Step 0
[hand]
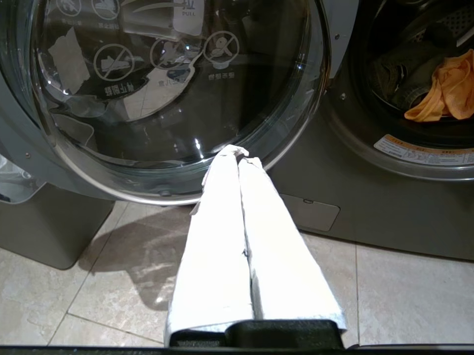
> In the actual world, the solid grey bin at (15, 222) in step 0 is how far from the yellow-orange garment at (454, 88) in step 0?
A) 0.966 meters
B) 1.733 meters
A
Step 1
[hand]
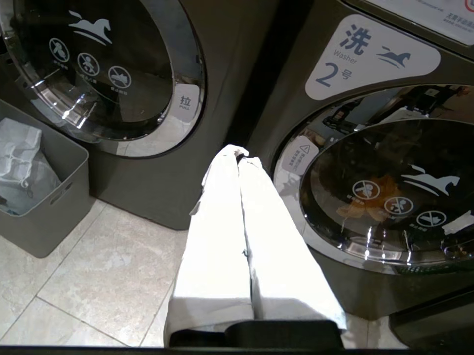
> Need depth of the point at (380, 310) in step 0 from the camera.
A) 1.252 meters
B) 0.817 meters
B
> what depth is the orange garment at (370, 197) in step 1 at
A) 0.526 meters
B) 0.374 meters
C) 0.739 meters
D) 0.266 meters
C
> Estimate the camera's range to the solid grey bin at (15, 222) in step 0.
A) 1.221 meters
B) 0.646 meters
B
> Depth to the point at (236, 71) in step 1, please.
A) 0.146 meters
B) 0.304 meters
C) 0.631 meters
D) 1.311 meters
C
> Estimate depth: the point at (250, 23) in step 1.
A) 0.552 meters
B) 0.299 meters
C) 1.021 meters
A
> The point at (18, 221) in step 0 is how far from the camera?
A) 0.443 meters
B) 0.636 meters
B
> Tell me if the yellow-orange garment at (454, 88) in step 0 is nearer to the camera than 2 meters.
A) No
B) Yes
B
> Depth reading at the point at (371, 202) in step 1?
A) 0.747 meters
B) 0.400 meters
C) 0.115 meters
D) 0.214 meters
A
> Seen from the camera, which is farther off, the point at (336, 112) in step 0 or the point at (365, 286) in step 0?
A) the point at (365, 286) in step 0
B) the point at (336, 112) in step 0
A
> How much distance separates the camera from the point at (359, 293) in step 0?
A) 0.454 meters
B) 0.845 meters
B
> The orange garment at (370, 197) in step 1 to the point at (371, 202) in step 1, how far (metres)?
0.014 meters
